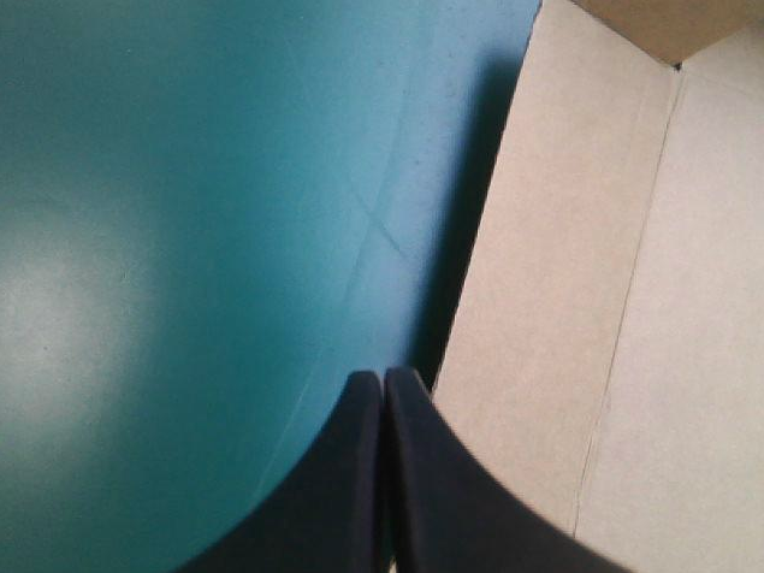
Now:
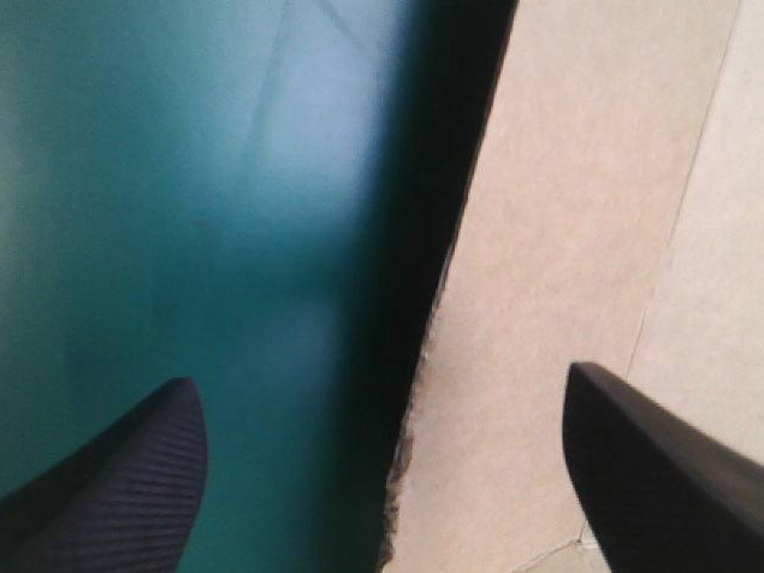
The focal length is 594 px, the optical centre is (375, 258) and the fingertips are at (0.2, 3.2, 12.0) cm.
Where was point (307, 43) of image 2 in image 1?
[376, 253]
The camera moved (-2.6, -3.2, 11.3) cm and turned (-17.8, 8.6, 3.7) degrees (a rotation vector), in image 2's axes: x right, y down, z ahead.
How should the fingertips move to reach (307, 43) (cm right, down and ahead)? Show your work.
Same point in image 1: (376, 253)
Lens distortion: small
With the camera's turn undone = (376, 253) rotated by (17.8, -8.6, -3.7) degrees = (277, 63)
Disparity in x = 277 − 307 = -30 px
Pixels from centre = 277 − 375 = -98 px
Depth = (focal length × move right − pixels from centre × move ahead) ÷ disparity = (594 × (-2.6) − (-98) × 11.3) ÷ (-30) = (-1544.4 − (-1107.4)) ÷ (-30) = -437 ÷ (-30) = 14.6 cm
Right of the camera = (x − centre x) × depth ÷ focal length = (307 − 375) × 14.6 ÷ 594 = -1.7 cm
Down from the camera = (y − centre y) × depth ÷ focal length = (43 − 258) × 14.6 ÷ 594 = -5.3 cm
From the fingertips = (right, down, depth) − fingertips = (-1.7, -5.3, 14.6) − (0.2, 3.2, 12.0) = (-1.9, -8.5, 2.6) cm
Would closing now pinch that exact spot? no
